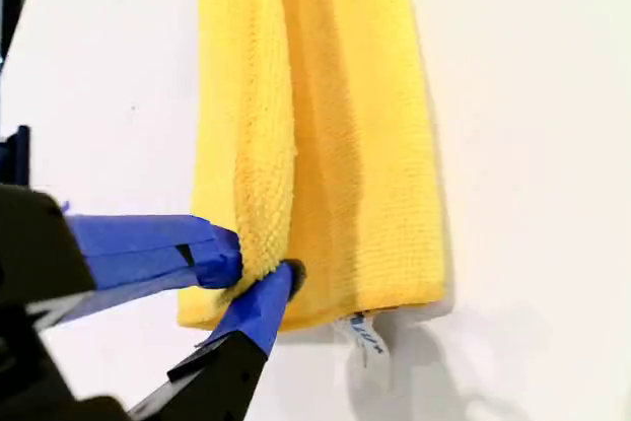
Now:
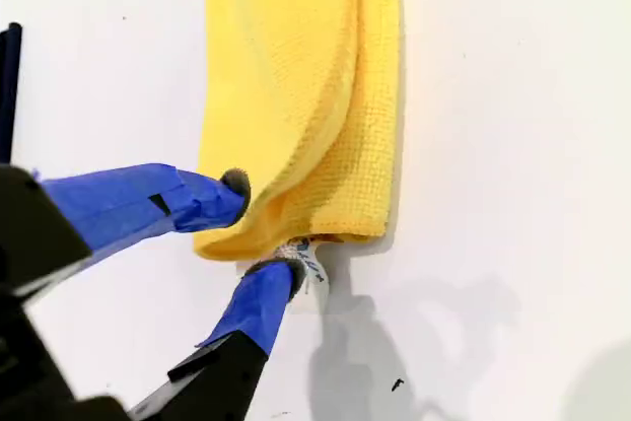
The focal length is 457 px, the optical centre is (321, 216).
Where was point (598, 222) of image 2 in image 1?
out of view
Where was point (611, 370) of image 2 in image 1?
out of view
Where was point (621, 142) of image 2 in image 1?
out of view
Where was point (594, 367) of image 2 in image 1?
out of view
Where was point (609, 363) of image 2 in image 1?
out of view
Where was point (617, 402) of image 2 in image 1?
out of view
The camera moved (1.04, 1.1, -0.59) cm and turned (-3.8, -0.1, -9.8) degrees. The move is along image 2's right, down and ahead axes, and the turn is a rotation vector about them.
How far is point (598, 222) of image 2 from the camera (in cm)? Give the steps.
Match in image 1: out of view, so can't triangulate
Estimated depth ≈ 12.7 cm
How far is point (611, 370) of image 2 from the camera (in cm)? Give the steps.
Match in image 1: out of view, so can't triangulate
Estimated depth ≈ 11.9 cm
